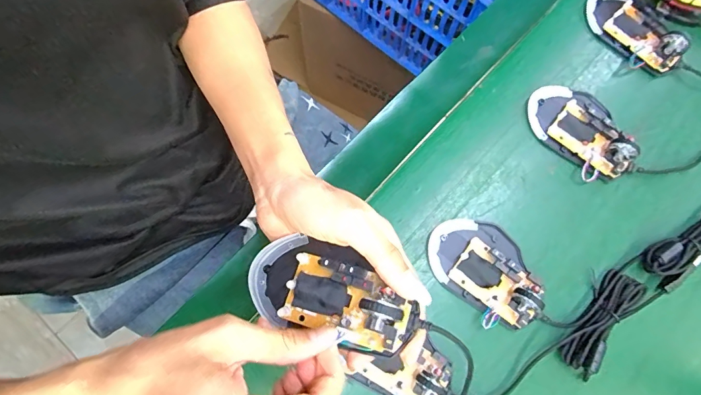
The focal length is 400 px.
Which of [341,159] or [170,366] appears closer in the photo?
[170,366]

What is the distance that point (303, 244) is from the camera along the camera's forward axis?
0.279 meters

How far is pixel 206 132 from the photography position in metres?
0.373

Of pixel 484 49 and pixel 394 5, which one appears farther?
pixel 394 5

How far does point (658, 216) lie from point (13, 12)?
1.660ft

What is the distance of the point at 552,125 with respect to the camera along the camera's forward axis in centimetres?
39.5

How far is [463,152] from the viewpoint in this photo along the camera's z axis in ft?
1.288

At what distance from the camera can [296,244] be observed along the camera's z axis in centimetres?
27.9

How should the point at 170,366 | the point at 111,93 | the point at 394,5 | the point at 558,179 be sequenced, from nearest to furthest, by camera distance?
the point at 170,366 < the point at 111,93 < the point at 558,179 < the point at 394,5

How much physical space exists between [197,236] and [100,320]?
0.395ft

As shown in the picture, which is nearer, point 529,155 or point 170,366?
point 170,366

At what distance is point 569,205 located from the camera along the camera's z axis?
1.259 ft

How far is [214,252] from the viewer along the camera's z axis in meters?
0.436

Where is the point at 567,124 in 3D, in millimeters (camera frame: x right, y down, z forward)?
(214, -72, 392)

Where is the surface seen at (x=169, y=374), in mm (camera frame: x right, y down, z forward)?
(-87, 85, 192)

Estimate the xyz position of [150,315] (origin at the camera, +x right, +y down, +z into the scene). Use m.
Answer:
(-0.210, 0.123, 0.417)

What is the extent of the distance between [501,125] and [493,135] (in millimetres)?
14

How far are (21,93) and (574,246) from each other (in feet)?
1.425

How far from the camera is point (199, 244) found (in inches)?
15.68

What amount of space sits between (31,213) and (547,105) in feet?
1.463

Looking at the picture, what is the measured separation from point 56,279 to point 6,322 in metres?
0.938

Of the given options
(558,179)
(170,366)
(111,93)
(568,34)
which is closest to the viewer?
(170,366)

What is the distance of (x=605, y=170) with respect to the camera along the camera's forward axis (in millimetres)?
383
